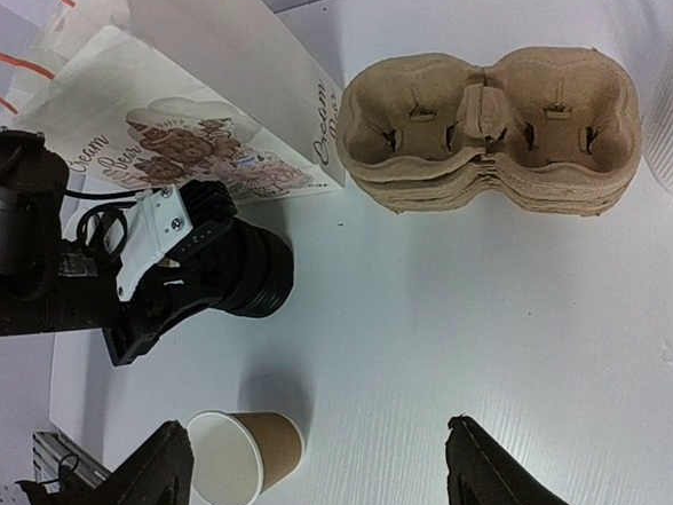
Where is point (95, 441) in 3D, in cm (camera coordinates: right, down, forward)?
(-37.4, 30.0, 48.8)

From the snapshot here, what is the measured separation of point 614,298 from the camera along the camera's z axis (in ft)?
0.845

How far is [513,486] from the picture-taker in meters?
0.062

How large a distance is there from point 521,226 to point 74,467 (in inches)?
28.59

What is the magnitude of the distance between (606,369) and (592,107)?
0.198 metres

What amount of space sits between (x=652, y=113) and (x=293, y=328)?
39.1 centimetres

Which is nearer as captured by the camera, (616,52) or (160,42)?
(160,42)

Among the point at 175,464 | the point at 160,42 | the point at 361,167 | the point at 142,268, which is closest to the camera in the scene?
the point at 175,464

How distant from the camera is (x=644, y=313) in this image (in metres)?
0.243

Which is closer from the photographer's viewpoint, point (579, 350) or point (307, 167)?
point (579, 350)

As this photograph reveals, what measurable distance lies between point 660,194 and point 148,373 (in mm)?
594

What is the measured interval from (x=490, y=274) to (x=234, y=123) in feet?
0.759

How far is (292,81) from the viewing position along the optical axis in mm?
309

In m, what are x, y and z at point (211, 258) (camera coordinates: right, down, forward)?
(-0.108, 0.005, 0.328)

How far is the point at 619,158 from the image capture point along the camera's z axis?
20.0 centimetres

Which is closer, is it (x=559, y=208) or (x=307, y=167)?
(x=559, y=208)

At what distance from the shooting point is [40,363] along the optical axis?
22.20 inches

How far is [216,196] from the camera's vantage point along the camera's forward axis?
218 millimetres

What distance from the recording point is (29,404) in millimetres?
536

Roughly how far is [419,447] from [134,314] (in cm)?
24.7

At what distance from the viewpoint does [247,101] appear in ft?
0.834

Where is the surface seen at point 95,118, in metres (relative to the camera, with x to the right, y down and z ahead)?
(-0.173, -0.096, 0.235)

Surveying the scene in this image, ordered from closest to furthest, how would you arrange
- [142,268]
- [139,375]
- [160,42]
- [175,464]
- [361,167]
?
[175,464] → [160,42] → [142,268] → [361,167] → [139,375]
